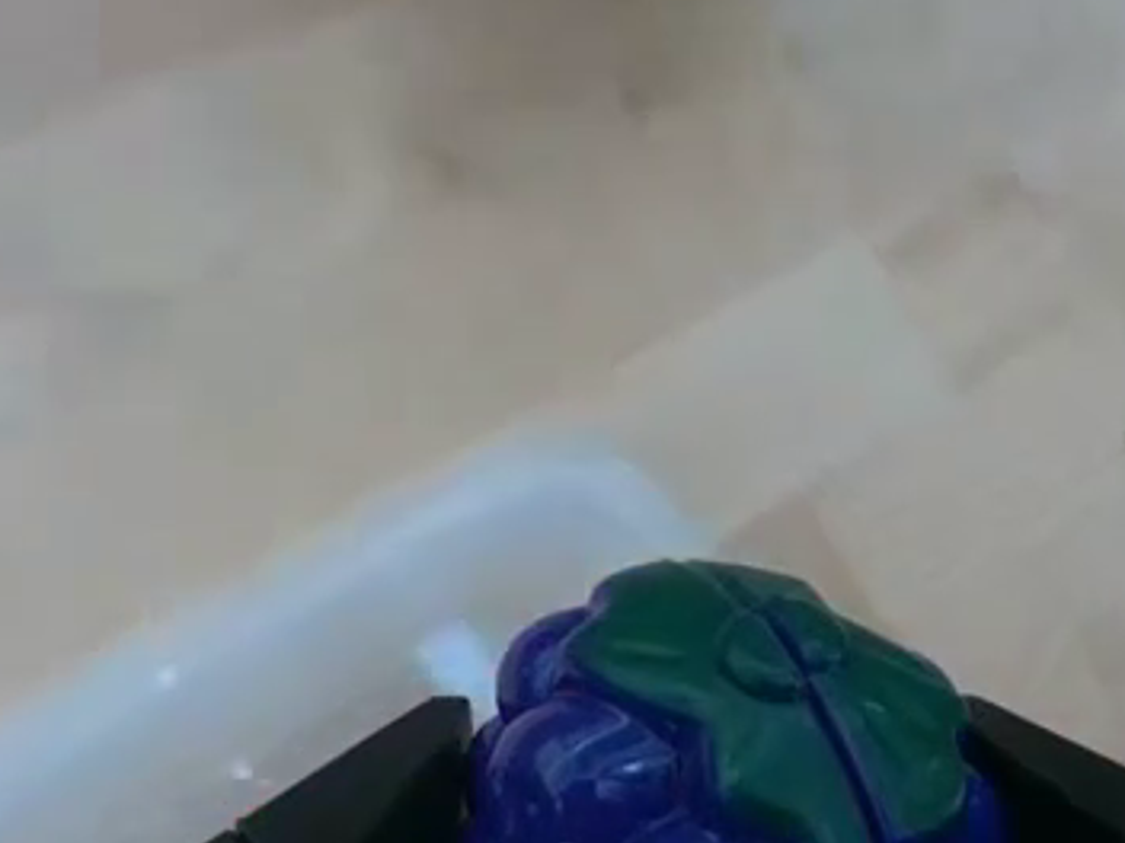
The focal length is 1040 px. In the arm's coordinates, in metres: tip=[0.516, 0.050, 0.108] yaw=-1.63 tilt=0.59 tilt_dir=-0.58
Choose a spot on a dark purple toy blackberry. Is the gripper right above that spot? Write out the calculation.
Dark purple toy blackberry: at (727, 835)
Where the gripper would land: (715, 750)
Error right in the picture: about -0.012 m
Error up in the picture: about -0.006 m
Picture right, in the arm's axes = (cos(yaw), sin(yaw)) = (cos(-1.63), sin(-1.63)) = (-0.059, -0.998)
Picture up, in the arm's axes = (-sin(yaw), cos(yaw)) = (0.998, -0.059)
Move = error right * picture right + error up * picture up = -0.012 * (-0.059, -0.998) + (-0.006) * (0.998, -0.059) = (-0.005, 0.012) m
Goal = tip + move = (0.516, 0.050) + (-0.005, 0.012) = (0.511, 0.062) m
Distance to move = sqrt((-0.005)^2 + 0.012^2) = 0.013 m
Lined up (within 0.02 m)? 0.013 < 0.02, so yes
